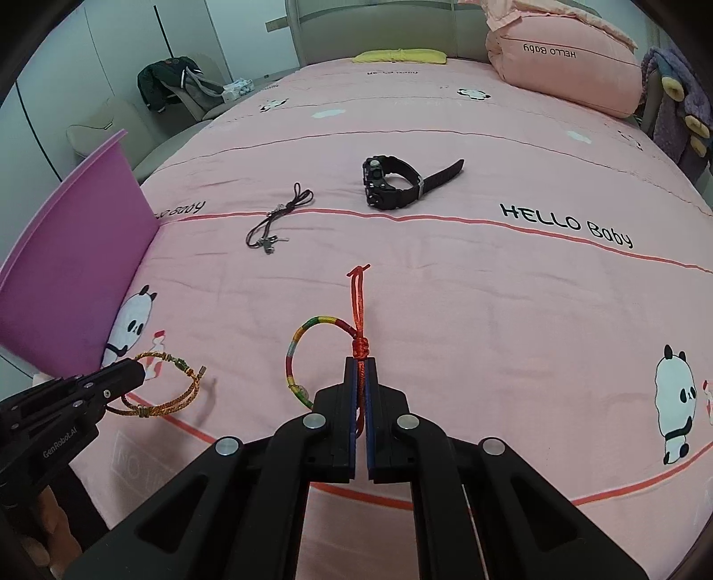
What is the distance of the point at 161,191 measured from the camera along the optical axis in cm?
43.6

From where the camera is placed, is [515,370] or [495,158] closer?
[515,370]

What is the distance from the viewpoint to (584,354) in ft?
0.509

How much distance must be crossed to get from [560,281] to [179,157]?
85.7 cm

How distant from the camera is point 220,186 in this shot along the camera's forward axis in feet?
1.215

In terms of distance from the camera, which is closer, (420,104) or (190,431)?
(190,431)

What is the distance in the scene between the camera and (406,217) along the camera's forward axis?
0.266m

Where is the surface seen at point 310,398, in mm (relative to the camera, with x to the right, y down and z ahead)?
(-32, 62, 173)

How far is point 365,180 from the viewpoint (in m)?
0.273

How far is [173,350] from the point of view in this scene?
0.210 m

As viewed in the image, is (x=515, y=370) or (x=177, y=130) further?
(x=177, y=130)

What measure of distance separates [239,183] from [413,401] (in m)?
0.385

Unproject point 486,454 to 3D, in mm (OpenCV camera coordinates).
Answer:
(36, 43, 63)

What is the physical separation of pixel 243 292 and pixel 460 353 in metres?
0.189

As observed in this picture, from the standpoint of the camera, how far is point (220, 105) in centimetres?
102.3

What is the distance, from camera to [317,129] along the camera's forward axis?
45.1 centimetres

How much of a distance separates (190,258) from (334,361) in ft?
0.747

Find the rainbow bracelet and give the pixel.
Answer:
(308,353)
